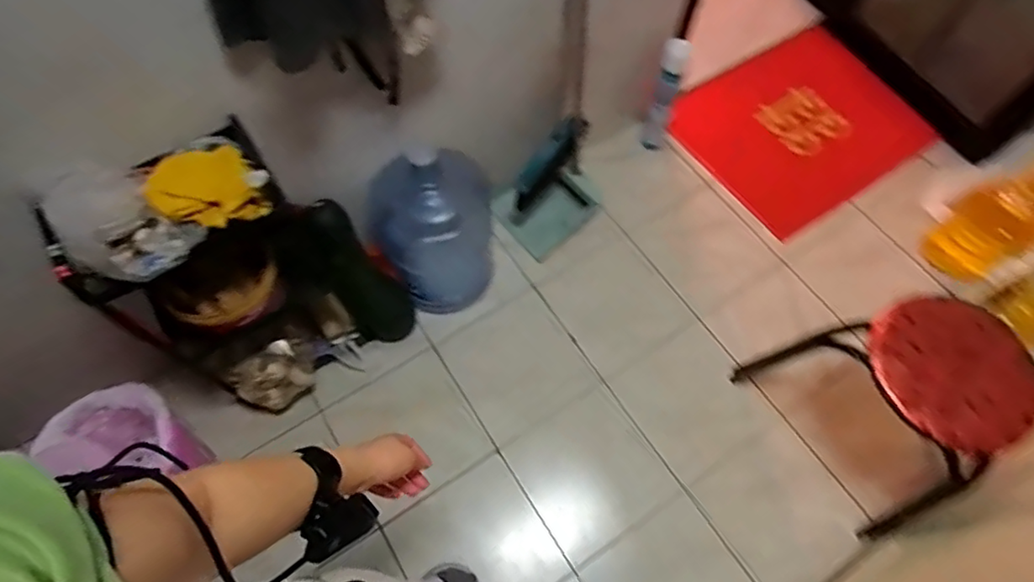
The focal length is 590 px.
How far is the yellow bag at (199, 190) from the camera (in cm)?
92.6
